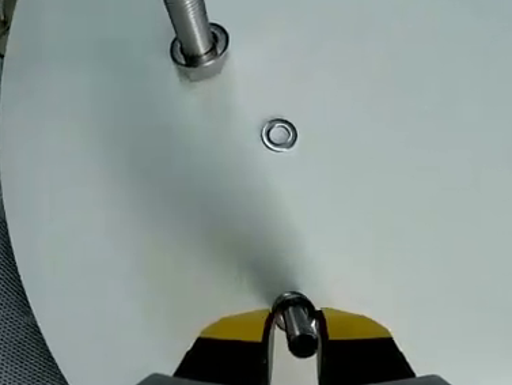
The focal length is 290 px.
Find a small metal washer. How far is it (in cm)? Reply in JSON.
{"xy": [277, 125], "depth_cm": 15.8}
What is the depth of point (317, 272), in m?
0.141
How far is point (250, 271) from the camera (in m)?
0.140
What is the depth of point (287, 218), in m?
0.147
